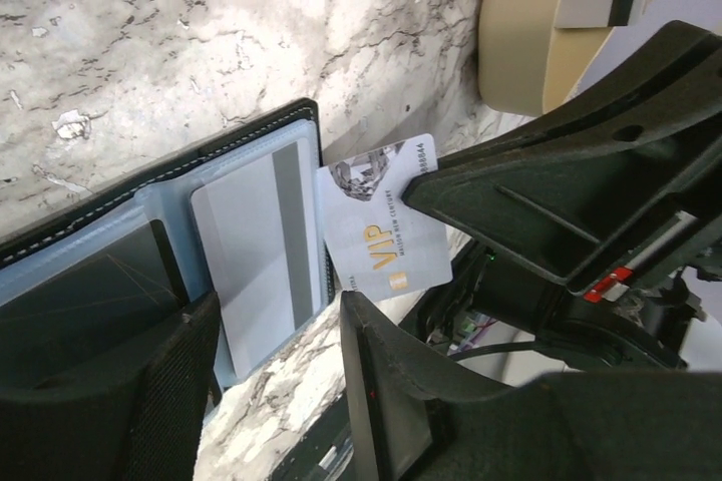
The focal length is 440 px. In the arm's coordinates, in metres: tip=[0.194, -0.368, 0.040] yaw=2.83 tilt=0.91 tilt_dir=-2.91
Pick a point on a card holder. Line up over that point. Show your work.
Card holder: pixel (61, 291)
Where the gripper would land: (245, 282)
Gap right in the picture ≈ -0.059 m
Gap up in the picture ≈ 0.023 m (measured in the arm's xy plane; from this camera angle, the point appears below the landing spot)
Picture right, in the arm's axes = (cos(yaw), sin(yaw)) = (cos(2.83), sin(2.83)) = (-0.952, 0.307)
Picture up, in the arm's axes = (-sin(yaw), cos(yaw)) = (-0.307, -0.952)
Move = gap right × picture right + gap up × picture up = -0.059 × (-0.952, 0.307) + 0.023 × (-0.307, -0.952) = (0.049, -0.040) m
Goal = tip + move = (0.194, -0.368) + (0.049, -0.040) = (0.243, -0.408) m
Distance to move = √(0.049² + (-0.040)²) = 0.063 m
Lined up before moving (within 0.02 m)? 0.063 ≥ 0.02, so no
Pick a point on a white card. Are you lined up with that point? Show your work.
White card: pixel (386, 241)
Where the gripper would land: (245, 282)
Gap right in the picture ≈ 0.070 m
Gap up in the picture ≈ -0.003 m
Picture right, in the arm's axes = (cos(yaw), sin(yaw)) = (cos(2.83), sin(2.83)) = (-0.952, 0.307)
Picture up, in the arm's axes = (-sin(yaw), cos(yaw)) = (-0.307, -0.952)
Move = gap right × picture right + gap up × picture up = 0.070 × (-0.952, 0.307) + (-0.003) × (-0.307, -0.952) = (-0.066, 0.024) m
Goal = tip + move = (0.194, -0.368) + (-0.066, 0.024) = (0.128, -0.344) m
Distance to move = √((-0.066)² + 0.024²) = 0.070 m
Lined up (within 0.02 m)? 0.070 ≥ 0.02, so no
